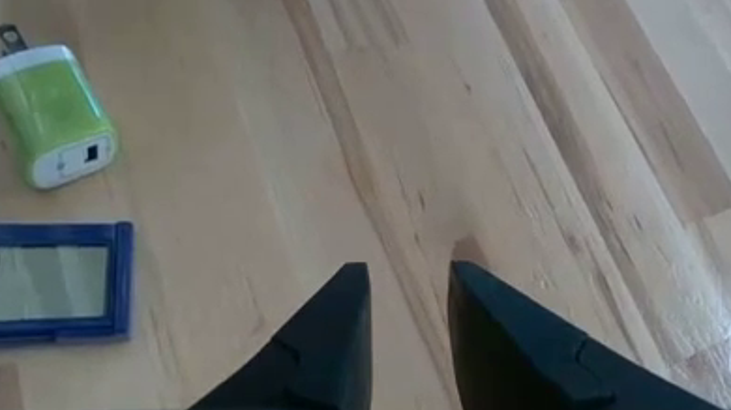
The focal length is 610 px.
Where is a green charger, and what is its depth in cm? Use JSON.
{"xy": [51, 118], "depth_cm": 18.1}
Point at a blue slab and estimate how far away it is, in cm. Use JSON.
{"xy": [8, 287], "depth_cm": 17.4}
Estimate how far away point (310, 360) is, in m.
0.069
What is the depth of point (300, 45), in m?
0.253
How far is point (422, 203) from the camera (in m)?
0.239
